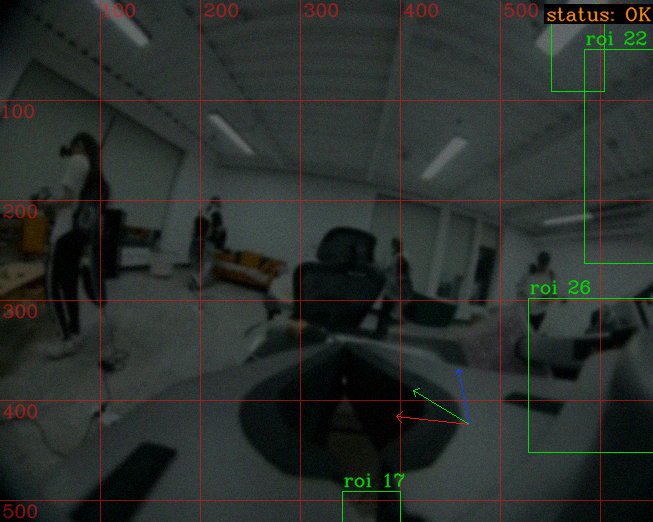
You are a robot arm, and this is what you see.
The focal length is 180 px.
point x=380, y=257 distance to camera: 3.9 m
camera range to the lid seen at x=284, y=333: 0.6 m
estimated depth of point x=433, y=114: 1.6 m
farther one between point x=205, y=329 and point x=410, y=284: point x=410, y=284
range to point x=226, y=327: 1.9 m
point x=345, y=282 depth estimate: 0.9 m
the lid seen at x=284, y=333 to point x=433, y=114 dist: 2.6 m
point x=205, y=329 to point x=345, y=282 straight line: 1.8 m
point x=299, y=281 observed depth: 0.8 m
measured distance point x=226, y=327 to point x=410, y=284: 2.8 m
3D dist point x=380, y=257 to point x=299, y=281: 3.4 m
